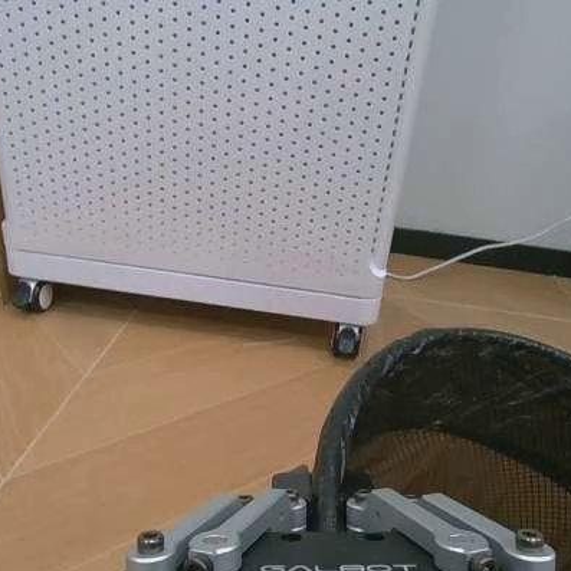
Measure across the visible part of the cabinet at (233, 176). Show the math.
True size ≈ 54.2 cm
Endpoints: (0, 176), (402, 176)
Size in pixels = 402 − 0 = 402 px
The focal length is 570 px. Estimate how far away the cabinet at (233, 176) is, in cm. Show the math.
Distance from the camera = focal length × true size ÷ size in pixels = 570 × 54.2 ÷ 402 = 76.9 cm
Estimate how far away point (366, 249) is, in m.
0.765
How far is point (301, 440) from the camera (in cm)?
67.4
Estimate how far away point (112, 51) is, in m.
0.674
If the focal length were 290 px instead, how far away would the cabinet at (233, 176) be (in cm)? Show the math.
Distance from the camera = focal length × true size ÷ size in pixels = 290 × 54.2 ÷ 402 = 39.1 cm
